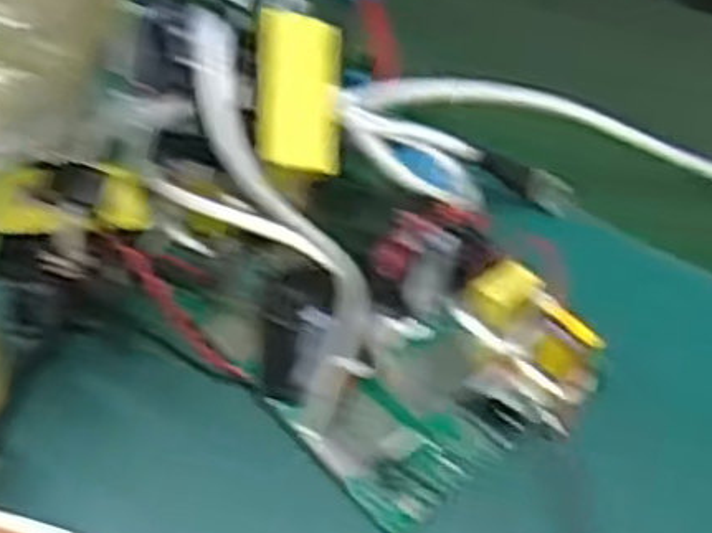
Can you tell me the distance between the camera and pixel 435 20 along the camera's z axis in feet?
3.159

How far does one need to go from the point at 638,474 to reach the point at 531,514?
3.54 inches

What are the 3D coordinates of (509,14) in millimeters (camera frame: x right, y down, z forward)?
(134, -222, 962)

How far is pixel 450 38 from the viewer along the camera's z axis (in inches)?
37.96

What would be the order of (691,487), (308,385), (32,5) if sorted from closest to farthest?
1. (32,5)
2. (308,385)
3. (691,487)

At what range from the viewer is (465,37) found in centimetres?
96.7

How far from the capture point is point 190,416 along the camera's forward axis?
438 mm

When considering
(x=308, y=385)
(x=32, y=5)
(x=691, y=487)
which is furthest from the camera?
(x=691, y=487)

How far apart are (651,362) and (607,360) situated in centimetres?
1.9

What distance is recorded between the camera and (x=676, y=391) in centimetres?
48.2

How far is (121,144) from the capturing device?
1.343 feet

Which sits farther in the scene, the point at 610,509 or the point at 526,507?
the point at 610,509

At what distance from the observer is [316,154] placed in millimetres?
401

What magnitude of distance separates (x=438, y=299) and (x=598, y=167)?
51.6 cm

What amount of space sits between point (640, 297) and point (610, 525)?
0.331 ft

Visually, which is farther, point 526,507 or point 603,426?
point 603,426

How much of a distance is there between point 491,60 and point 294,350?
0.631 meters

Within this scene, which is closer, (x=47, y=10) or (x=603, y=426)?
(x=47, y=10)

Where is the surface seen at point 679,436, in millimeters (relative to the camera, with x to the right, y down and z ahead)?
(139, 73, 476)

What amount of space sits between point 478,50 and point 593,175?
0.502ft

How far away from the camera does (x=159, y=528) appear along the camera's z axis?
1.369 feet

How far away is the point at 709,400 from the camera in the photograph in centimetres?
47.5

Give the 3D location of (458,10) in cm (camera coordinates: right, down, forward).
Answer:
(9.0, -22.5, 96.2)
